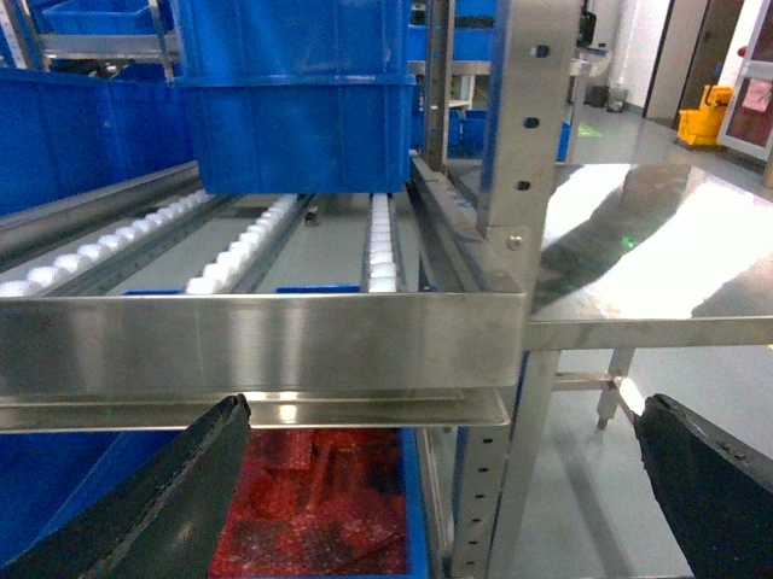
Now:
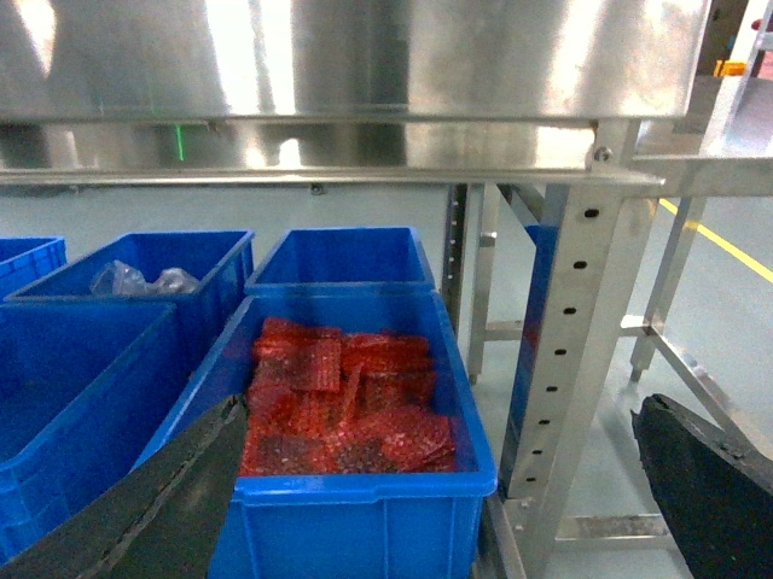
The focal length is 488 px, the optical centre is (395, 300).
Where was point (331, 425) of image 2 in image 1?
[299, 506]
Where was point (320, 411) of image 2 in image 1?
[291, 492]
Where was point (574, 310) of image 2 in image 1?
[492, 438]
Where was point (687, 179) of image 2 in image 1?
[581, 338]
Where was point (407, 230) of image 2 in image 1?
hidden
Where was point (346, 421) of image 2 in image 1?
[312, 504]
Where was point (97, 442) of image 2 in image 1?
hidden
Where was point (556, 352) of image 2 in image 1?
[481, 467]
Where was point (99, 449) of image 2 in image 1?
hidden
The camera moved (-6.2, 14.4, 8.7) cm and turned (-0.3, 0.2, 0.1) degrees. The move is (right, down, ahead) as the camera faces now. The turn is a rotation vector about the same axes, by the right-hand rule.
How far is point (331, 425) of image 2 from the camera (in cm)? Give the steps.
Match in image 1: (299, 506)
Lens distortion: small
With the camera's turn undone = (299, 506) rotated by (0.3, -0.2, -0.1) degrees = (298, 503)
Disparity in y = 503 − 425 = 78 px
Pixels from centre = 503 − 300 = 203 px
Depth = (focal length × move down − pixels from centre × move ahead) ÷ disparity = (488 × 14.4 − 203 × 8.7) ÷ 78 = (7027.2 − 1766.1) ÷ 78 = 5261.1 ÷ 78 = 67.5 cm
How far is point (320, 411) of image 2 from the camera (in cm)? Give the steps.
Match in image 1: (291, 492)
Lens distortion: small
With the camera's turn undone = (291, 492) rotated by (0.3, -0.2, -0.1) degrees = (290, 489)
Disparity in y = 489 − 411 = 78 px
Pixels from centre = 489 − 300 = 189 px
Depth = (focal length × move down − pixels from centre × move ahead) ÷ disparity = (488 × 14.4 − 189 × 8.7) ÷ 78 = (7027.2 − 1644.3) ÷ 78 = 5382.9 ÷ 78 = 69.0 cm
